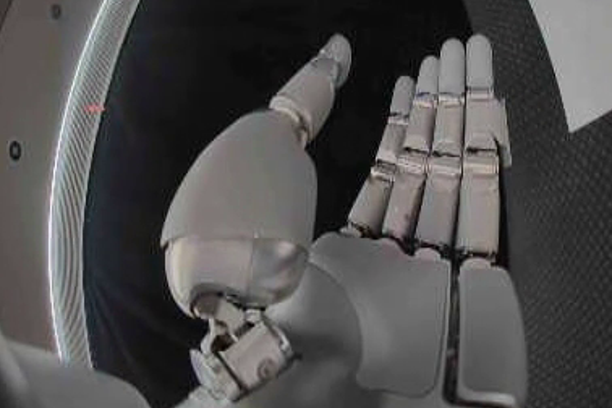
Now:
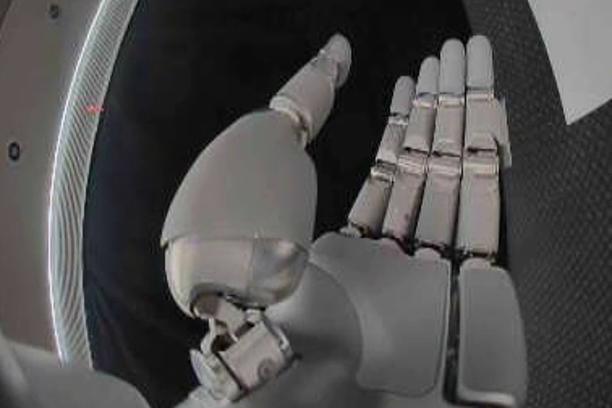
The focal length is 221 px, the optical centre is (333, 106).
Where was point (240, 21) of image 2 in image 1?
[241, 22]
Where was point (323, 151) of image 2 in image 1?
[322, 151]
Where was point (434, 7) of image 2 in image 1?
[435, 8]
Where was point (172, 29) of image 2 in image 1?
[173, 30]
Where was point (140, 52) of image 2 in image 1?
[141, 53]
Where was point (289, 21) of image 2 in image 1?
[289, 22]
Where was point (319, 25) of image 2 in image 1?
[320, 25]
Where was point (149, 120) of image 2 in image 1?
[150, 121]
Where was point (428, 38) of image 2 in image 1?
[427, 36]
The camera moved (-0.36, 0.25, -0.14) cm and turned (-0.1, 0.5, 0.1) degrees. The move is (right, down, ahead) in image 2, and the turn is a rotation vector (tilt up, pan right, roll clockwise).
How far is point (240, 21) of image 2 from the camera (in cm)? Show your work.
Match in image 1: (241, 22)
Lens distortion: too large to triangulate
Depth by eye ≈ 78.5 cm
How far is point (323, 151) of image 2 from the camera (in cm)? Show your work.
Match in image 1: (322, 151)
Lens distortion: too large to triangulate
Depth by eye ≈ 59.8 cm
